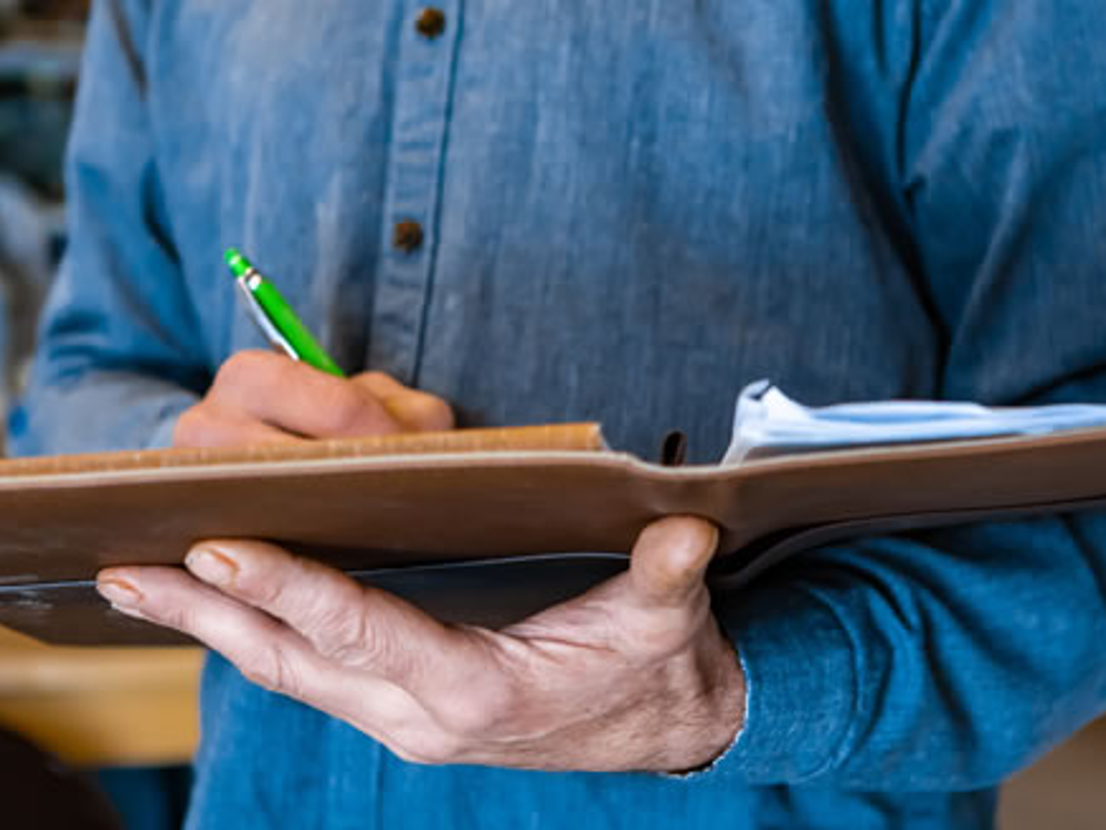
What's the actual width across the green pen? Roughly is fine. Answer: 11 mm
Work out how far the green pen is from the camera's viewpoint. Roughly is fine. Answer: 823 mm
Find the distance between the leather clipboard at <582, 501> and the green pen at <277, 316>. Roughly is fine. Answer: 178 mm
